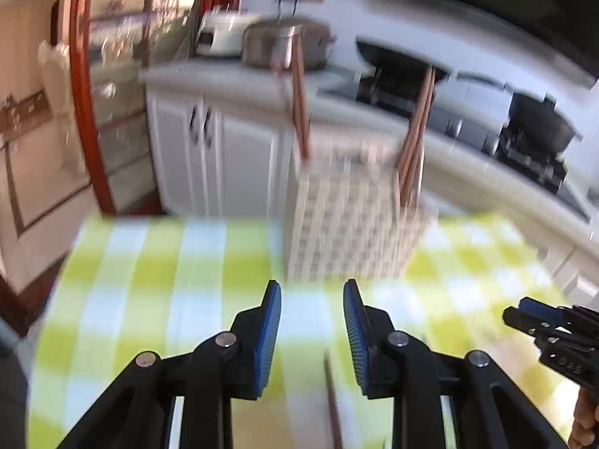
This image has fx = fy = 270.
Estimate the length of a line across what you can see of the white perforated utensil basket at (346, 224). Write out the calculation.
Physical size ≈ 16.3 cm
Opposite edges: (360, 131), (360, 278)
Apparent size = 278 - 131 = 147 px
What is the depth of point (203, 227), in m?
0.346
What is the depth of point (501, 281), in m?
0.353
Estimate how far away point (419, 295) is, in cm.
31.3
